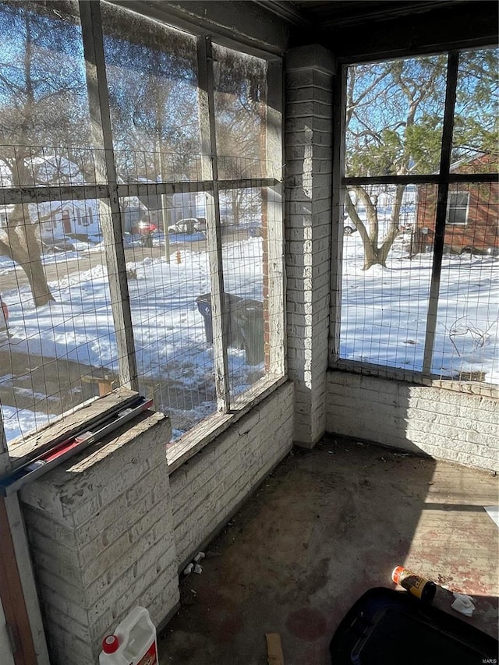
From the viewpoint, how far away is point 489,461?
3533 millimetres

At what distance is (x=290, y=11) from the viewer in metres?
2.88

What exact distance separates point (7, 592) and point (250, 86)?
2922 millimetres

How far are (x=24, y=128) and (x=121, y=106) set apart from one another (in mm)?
522

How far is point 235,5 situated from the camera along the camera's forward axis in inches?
103

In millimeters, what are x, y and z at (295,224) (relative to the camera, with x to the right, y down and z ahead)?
(328, -766, 3430)

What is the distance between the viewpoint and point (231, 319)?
3055 millimetres

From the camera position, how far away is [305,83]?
10.4 feet

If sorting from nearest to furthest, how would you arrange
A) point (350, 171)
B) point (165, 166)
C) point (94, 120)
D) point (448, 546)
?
point (94, 120) → point (165, 166) → point (448, 546) → point (350, 171)

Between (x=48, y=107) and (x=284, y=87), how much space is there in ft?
6.24

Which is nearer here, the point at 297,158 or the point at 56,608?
the point at 56,608

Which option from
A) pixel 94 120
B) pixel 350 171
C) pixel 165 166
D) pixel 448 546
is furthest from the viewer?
pixel 350 171

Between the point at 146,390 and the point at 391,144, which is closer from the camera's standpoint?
the point at 146,390

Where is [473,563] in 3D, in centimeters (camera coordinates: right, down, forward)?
(128, 132, 277)

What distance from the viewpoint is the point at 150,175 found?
2250mm

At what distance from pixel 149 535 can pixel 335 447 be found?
2089 millimetres

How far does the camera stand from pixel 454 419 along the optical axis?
11.7 ft

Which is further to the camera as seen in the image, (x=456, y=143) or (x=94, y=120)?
(x=456, y=143)

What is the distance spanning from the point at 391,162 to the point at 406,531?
2458 millimetres

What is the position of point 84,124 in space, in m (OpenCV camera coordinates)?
(-0.65, -0.82, 1.92)

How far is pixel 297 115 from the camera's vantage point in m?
3.25

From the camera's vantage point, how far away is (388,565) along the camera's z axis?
9.11 feet

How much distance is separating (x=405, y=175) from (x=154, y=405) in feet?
7.66
